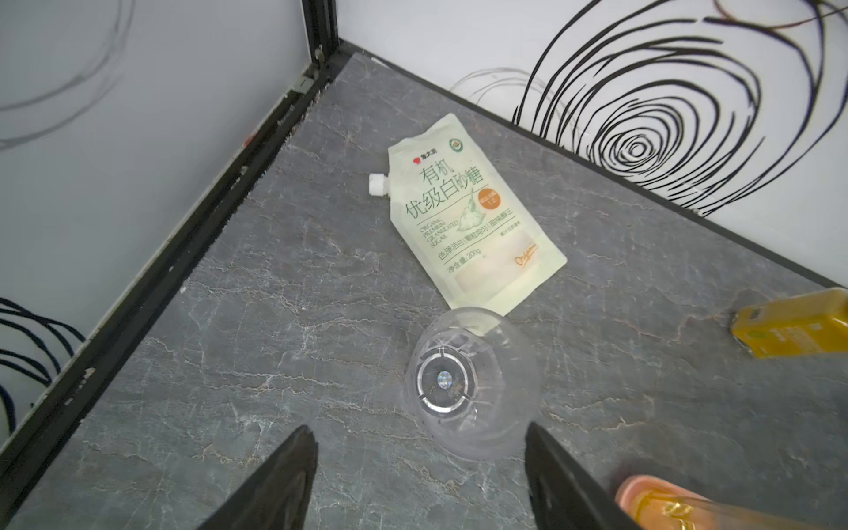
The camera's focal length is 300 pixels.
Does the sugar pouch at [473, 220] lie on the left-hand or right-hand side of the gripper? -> Right
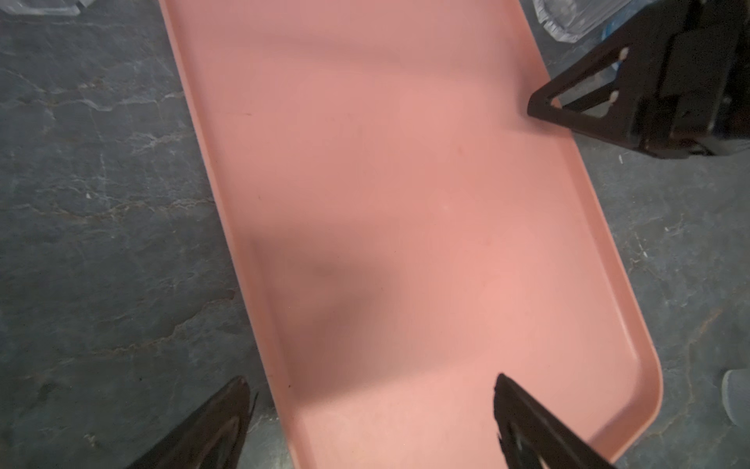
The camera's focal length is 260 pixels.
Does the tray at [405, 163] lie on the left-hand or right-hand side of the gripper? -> Right
